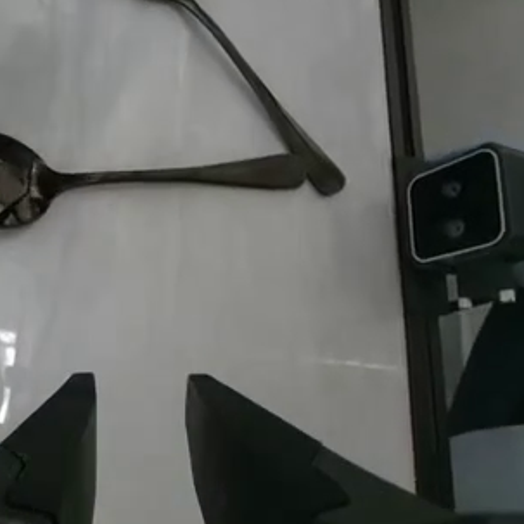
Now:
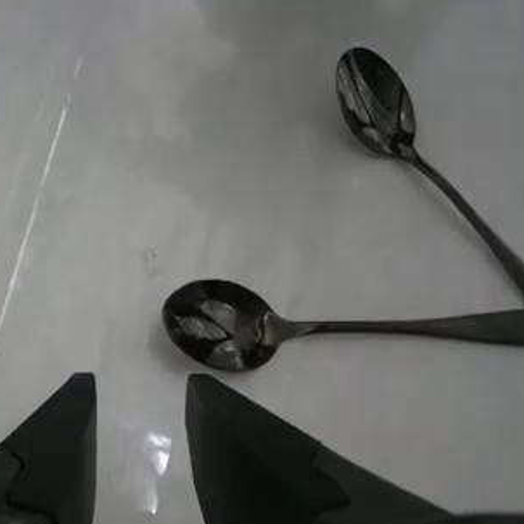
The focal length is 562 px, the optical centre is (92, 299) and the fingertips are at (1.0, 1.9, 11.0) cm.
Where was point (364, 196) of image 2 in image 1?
[137, 42]
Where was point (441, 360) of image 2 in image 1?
[208, 207]
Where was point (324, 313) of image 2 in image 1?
[96, 164]
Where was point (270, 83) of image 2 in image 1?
out of view
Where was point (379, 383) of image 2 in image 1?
[152, 231]
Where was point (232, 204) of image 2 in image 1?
out of view
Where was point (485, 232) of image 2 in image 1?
[250, 77]
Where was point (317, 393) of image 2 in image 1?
[93, 248]
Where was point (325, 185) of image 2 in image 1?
[99, 30]
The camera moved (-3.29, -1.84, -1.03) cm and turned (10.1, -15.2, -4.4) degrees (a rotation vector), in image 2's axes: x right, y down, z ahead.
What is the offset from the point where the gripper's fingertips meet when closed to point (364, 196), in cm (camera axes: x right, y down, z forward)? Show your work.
Match in image 1: (137, 42)
Lens distortion: small
Corrected for the turn = (137, 42) rotated by (-10.1, 15.2, 4.4) degrees = (303, 152)
Shift in x = 303 - 364 = -61 px
Pixels from centre = 303 - 92 = 211 px
Depth = (focal length * move right - pixels from centre * move ahead) / shift = (562 * (-3.29) - 211 * (-1.03)) / (-61) = (-1848.98 - (-217.33)) / (-61) = -1631.65 / (-61) = 26.7 cm
Right of the camera = (x - centre x) * depth / focal length = (364 - 92) * 26.7 / 562 = 12.9 cm
Down from the camera = (y - centre y) * depth / focal length = (196 - 299) * 26.7 / 562 = -4.9 cm
From the fingertips = (right, down, depth) - fingertips = (12.9, -4.9, 26.7) - (1.0, 1.9, 11.0) = (11.9, -6.8, 15.7) cm
Between the fingers? no
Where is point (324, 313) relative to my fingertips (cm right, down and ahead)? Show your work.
Match in image 1: (96, 164)
Lens distortion: small
Corrected for the turn = (96, 164) rotated by (-10.1, 15.2, 4.4) degrees = (254, 269)
Shift in x = 254 - 324 = -70 px
Pixels from centre = 254 - 92 = 162 px
Depth = (focal length * move right - pixels from centre * move ahead) / shift = (562 * (-3.29) - 162 * (-1.03)) / (-70) = (-1848.98 - (-166.86)) / (-70) = -1682.12 / (-70) = 24.0 cm
Right of the camera = (x - centre x) * depth / focal length = (324 - 92) * 24.0 / 562 = 9.9 cm
Down from the camera = (y - centre y) * depth / focal length = (313 - 299) * 24.0 / 562 = 0.6 cm
From the fingertips = (right, down, depth) - fingertips = (9.9, 0.6, 24.0) - (1.0, 1.9, 11.0) = (8.9, -1.3, 13.0) cm
Between the fingers? no
